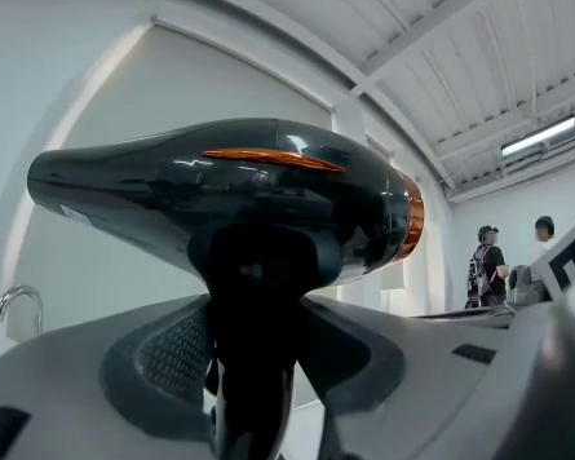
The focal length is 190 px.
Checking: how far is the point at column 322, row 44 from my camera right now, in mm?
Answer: 1009mm
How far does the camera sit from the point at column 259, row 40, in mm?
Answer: 874mm
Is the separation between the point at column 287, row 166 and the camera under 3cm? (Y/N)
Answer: N
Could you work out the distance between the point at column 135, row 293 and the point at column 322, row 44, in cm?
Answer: 176.1cm
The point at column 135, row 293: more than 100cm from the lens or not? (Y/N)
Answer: N
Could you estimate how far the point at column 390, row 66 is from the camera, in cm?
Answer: 119.9cm
